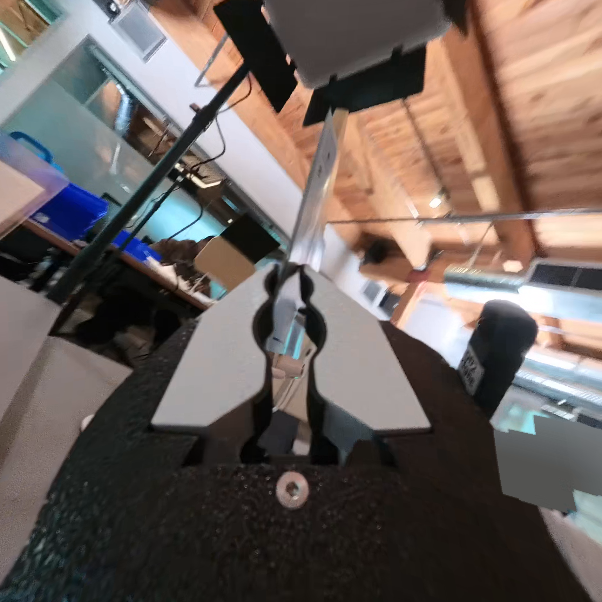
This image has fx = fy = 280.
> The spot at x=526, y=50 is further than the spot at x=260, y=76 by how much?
1.5m
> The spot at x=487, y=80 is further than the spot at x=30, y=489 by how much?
2.0m
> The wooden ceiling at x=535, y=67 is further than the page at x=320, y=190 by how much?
1.9m
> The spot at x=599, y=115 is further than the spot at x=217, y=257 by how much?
0.4m
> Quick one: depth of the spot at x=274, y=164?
4.0m
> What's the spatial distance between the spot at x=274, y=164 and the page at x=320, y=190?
4.3m
